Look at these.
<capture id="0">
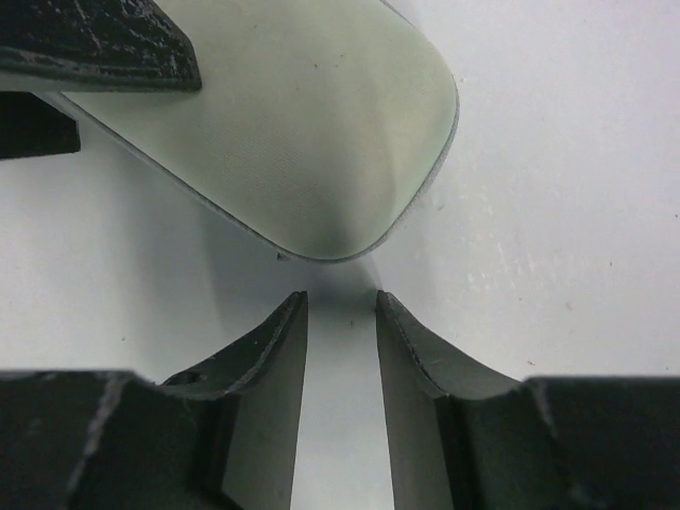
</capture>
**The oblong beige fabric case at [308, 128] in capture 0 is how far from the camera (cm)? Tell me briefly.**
The oblong beige fabric case at [308, 128] in capture 0 sits about 11 cm away.

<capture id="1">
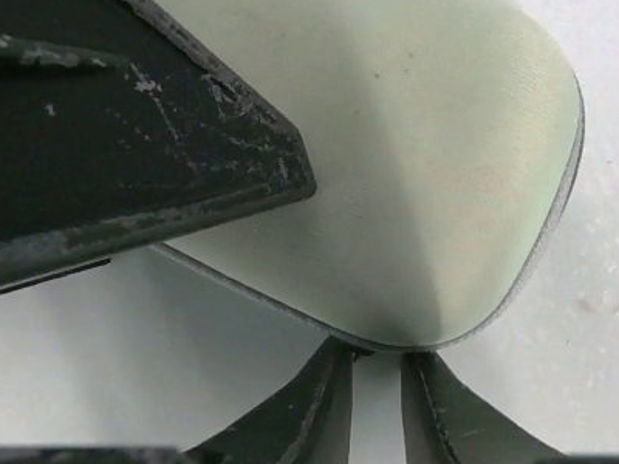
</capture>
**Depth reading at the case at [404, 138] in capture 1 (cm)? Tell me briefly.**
Looks like 12 cm.

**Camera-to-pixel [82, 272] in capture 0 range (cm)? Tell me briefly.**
18 cm.

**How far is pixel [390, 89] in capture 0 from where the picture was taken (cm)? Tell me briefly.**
I'd say 12 cm.

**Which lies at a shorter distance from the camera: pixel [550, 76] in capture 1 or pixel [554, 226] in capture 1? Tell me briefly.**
Pixel [550, 76] in capture 1, it seems.

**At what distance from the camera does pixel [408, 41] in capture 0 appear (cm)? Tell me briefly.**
The camera is 12 cm from pixel [408, 41] in capture 0.

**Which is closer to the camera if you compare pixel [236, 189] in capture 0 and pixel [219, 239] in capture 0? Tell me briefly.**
Going with pixel [236, 189] in capture 0.

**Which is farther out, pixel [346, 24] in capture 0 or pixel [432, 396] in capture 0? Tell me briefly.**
That's pixel [346, 24] in capture 0.

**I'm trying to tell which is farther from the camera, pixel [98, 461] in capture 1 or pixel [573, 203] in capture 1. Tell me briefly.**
The more distant is pixel [573, 203] in capture 1.

